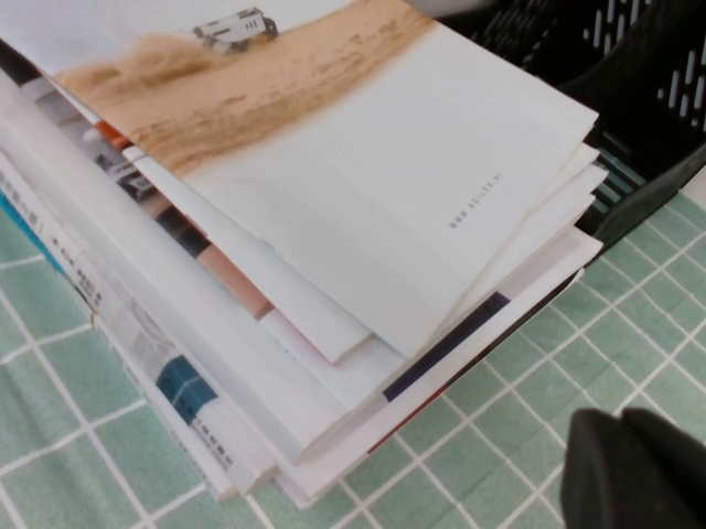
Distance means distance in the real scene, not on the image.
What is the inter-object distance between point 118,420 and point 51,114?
13.1 centimetres

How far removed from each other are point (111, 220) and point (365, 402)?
0.364 feet

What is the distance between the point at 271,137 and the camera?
27.7cm

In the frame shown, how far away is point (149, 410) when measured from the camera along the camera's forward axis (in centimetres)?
29.8

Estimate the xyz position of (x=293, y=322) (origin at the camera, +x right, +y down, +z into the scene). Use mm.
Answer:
(-17, 17, 224)

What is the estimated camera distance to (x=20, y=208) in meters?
0.273

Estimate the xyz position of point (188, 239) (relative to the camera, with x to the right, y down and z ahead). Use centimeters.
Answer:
(-5.7, -1.2, 24.2)

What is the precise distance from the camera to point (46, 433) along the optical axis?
27.9 centimetres

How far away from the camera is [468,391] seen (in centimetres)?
35.2

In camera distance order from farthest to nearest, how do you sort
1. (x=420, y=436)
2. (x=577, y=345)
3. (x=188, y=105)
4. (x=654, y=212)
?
(x=654, y=212)
(x=577, y=345)
(x=420, y=436)
(x=188, y=105)

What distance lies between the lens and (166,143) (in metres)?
0.254

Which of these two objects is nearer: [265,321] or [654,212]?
[265,321]

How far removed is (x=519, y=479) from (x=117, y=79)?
257 mm

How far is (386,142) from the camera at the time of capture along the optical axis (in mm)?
297

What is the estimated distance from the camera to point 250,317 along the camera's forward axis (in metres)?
0.230

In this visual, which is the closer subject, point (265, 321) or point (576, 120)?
point (265, 321)

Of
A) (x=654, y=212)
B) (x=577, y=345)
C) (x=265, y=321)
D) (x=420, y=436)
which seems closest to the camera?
(x=265, y=321)

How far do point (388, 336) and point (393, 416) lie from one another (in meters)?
0.033

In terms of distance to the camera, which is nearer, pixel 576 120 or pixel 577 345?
pixel 576 120

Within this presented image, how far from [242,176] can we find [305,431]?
0.102 meters

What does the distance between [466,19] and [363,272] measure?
25.4 centimetres

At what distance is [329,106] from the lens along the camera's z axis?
303mm

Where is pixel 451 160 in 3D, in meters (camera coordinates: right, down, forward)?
(0.048, -0.051, 0.301)
